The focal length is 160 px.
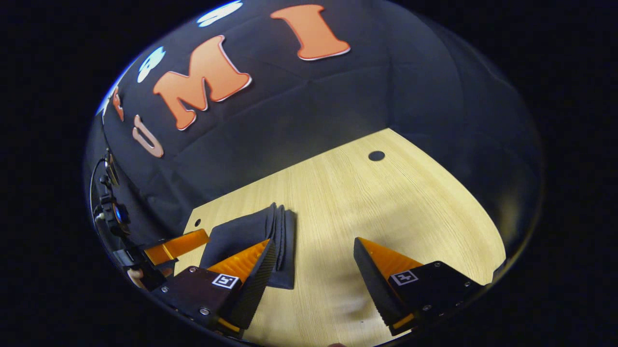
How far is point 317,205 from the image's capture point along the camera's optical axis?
1.308 ft

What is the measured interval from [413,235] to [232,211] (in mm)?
607

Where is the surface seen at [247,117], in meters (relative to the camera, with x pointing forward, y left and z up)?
(0.442, 0.204, 0.223)

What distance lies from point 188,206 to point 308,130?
36.41 inches

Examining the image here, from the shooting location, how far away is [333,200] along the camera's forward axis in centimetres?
38.7

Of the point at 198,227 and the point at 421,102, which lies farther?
the point at 198,227

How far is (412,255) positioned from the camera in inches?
7.59

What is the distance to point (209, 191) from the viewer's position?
66.9 centimetres

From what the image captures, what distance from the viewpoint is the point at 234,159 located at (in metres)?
0.563

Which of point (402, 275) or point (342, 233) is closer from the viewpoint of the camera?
point (402, 275)

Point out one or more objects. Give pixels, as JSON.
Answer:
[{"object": "folded jeans", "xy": [246, 231]}]

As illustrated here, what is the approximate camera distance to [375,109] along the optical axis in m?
0.459

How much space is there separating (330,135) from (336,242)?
0.403m

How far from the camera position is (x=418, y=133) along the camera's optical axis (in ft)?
1.608

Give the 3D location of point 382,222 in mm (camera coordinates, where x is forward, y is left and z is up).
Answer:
(277, -147, -104)

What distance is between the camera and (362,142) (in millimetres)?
526

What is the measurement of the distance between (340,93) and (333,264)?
0.517 m
